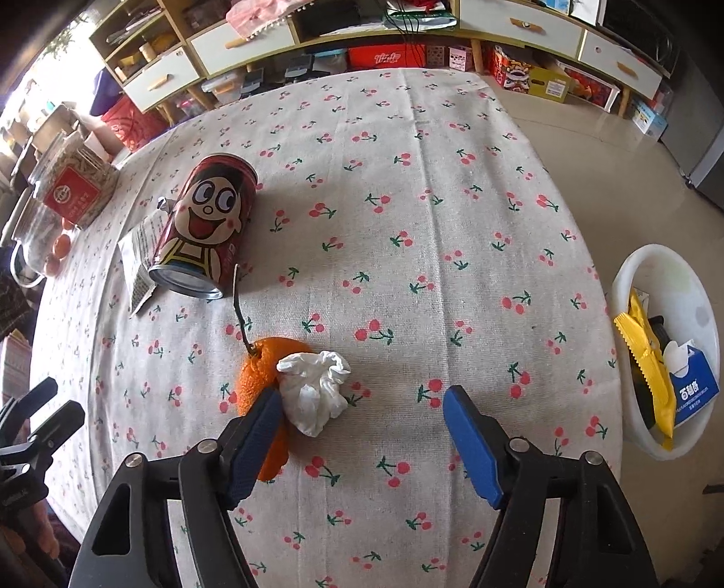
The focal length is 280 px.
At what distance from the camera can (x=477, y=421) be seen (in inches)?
3.25

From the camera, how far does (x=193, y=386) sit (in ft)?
0.48

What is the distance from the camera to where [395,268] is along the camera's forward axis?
0.488 feet

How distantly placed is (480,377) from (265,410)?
98 millimetres

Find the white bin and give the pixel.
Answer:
(670,281)

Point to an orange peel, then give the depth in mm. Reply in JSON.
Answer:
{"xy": [263, 376], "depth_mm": 121}

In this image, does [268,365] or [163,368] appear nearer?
[268,365]

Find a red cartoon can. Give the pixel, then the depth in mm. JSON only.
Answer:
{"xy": [206, 226], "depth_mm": 131}

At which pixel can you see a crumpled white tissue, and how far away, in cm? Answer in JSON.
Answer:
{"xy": [317, 391], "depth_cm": 12.1}

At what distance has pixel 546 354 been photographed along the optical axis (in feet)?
0.41

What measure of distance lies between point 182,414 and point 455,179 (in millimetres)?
234

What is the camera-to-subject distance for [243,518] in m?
0.12

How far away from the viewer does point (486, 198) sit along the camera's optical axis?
6.10 inches

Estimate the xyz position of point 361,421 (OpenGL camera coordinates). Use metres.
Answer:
(-0.001, -0.050, -0.129)

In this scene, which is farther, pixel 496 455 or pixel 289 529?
pixel 289 529

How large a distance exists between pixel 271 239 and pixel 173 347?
10.0 cm

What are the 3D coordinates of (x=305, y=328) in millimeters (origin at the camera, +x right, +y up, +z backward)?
(-32, -5, -147)

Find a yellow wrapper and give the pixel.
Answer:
(647, 362)

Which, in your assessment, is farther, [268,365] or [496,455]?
[268,365]

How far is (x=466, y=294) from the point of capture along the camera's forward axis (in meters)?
0.14

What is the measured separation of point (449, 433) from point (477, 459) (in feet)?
0.16

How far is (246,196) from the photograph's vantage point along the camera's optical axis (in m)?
0.15
